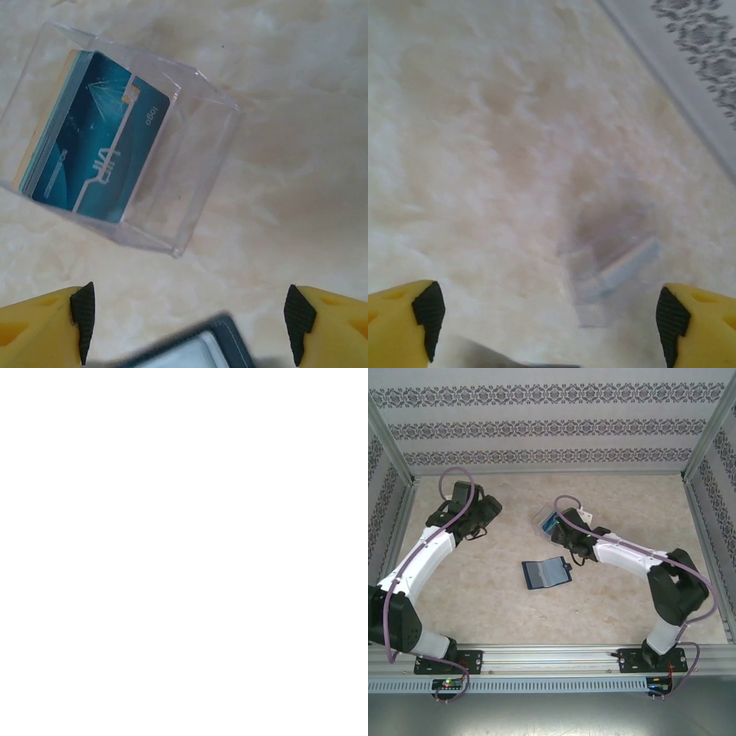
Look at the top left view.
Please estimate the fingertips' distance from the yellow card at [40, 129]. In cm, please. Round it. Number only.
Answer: 13
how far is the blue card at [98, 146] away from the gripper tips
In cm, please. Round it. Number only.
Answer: 11
